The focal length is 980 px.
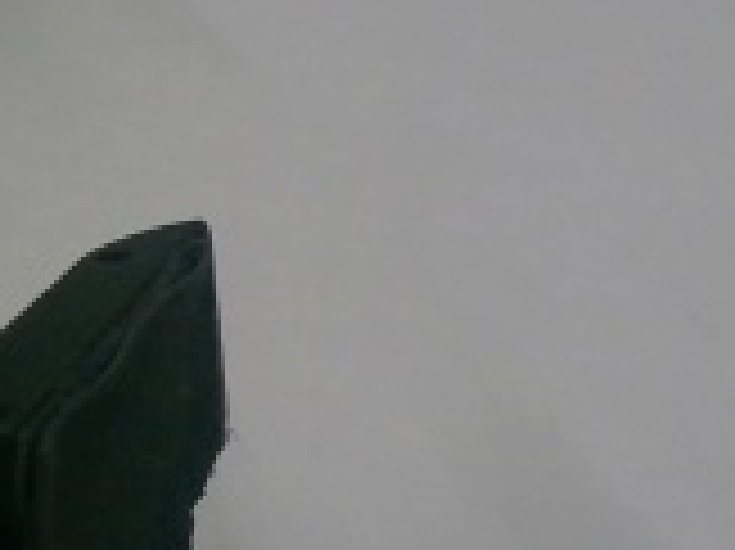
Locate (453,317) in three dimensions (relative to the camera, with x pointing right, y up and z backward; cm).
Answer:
(2.1, -1.0, -22.8)

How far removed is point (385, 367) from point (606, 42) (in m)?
0.186

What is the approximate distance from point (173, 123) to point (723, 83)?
204 millimetres

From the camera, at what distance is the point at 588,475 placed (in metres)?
0.204

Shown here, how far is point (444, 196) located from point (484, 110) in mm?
47

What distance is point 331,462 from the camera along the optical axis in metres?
0.194

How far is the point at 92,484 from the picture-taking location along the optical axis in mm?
74

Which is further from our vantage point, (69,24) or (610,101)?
(610,101)

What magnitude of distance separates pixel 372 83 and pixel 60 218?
0.341 ft

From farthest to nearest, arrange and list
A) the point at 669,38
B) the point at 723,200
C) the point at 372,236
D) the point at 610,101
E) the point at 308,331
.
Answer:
the point at 669,38 → the point at 610,101 → the point at 723,200 → the point at 372,236 → the point at 308,331

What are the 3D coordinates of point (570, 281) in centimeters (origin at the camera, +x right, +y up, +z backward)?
(5.2, -0.2, -24.6)

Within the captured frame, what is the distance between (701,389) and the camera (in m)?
0.229

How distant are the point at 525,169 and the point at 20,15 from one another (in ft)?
0.467

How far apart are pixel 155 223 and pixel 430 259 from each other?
0.211 ft

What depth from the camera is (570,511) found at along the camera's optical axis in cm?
19.7

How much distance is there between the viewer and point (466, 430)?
206 mm

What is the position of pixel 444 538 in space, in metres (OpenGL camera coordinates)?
(0.015, -0.049, -0.187)

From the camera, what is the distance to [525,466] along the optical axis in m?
0.203

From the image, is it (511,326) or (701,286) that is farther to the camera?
(701,286)

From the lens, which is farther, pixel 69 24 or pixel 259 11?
pixel 259 11

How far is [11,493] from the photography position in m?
0.067

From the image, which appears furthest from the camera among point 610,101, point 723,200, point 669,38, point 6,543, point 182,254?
point 669,38

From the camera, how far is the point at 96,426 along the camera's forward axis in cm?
7.4
